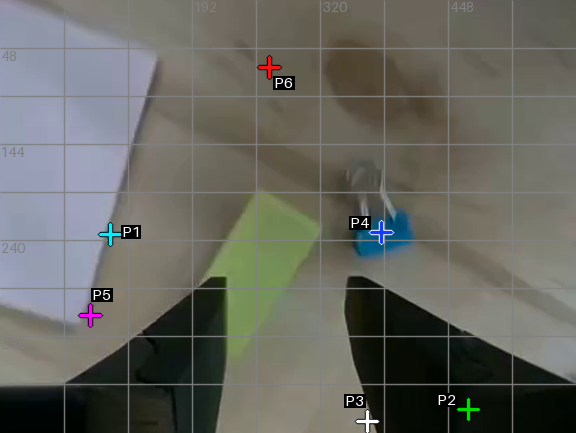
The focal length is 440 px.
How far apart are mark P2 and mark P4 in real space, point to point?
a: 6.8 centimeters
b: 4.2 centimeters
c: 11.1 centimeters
a: 6.8 centimeters

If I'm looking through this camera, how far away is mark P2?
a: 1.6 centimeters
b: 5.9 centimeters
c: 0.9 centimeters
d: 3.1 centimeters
b: 5.9 centimeters

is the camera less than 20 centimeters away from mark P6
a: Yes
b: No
a: Yes

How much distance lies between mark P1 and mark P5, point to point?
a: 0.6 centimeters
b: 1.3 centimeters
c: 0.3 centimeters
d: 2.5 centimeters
d: 2.5 centimeters

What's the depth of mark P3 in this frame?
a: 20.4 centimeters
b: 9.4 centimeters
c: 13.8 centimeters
c: 13.8 centimeters

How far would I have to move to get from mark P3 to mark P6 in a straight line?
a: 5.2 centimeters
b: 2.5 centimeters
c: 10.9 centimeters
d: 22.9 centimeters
c: 10.9 centimeters

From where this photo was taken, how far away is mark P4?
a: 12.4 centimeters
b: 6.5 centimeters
a: 12.4 centimeters

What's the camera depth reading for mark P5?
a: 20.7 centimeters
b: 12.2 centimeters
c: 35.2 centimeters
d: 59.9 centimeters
b: 12.2 centimeters

